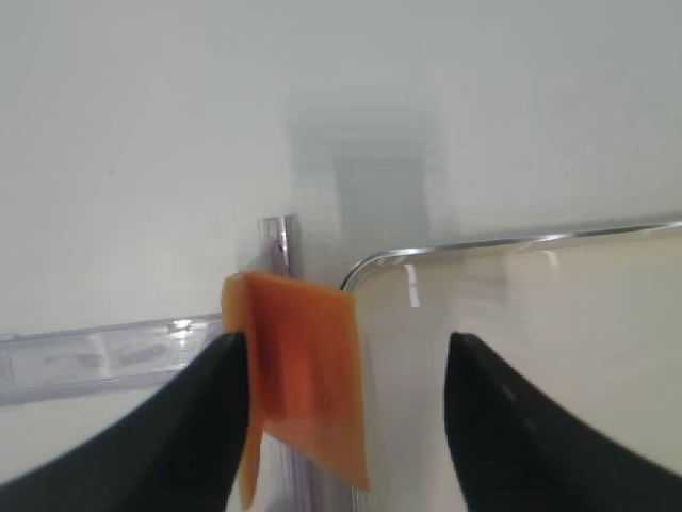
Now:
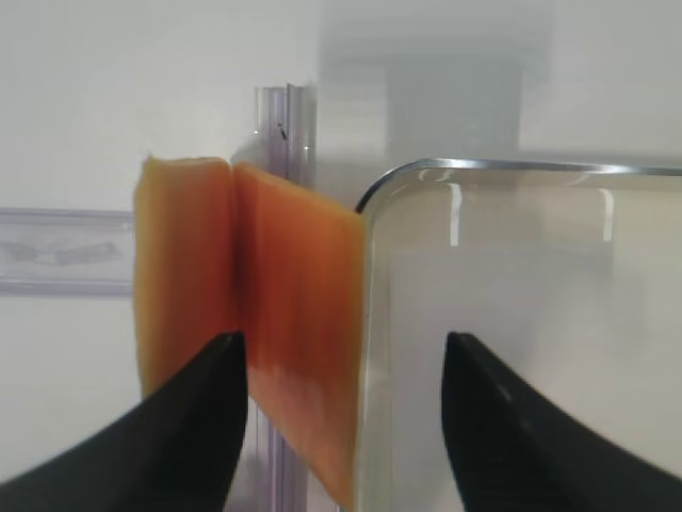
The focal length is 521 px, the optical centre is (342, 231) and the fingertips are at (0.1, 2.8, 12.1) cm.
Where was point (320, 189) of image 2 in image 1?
[310, 282]
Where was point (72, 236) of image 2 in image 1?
[132, 342]
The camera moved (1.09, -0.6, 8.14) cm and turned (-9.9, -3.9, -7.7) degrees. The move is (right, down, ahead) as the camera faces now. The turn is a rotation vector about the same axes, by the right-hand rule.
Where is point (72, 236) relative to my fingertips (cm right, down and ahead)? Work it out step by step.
In image 1: (132, 342)
Lens distortion: small
Corrected for the turn = (132, 342) rotated by (9.9, 3.9, 7.7) degrees = (169, 224)
Parallax in x = 169 - 72 = 97 px
Pixels from centre = 169 - 342 = -173 px
Depth = (focal length * move right - pixels from centre * move ahead) / parallax = (521 * 1.09 - (-173) * 8.14) / 97 = (567.89 - (-1408.22)) / 97 = 1976.11 / 97 = 20.4 cm
Right of the camera: about -10.4 cm
Down from the camera: about 0.2 cm
Offset = (right, down, depth) - fingertips = (-10.4, 0.2, 20.4) - (0.1, 2.8, 12.1) = (-10.5, -2.6, 8.3) cm
Is that point where the fingertips would close? no
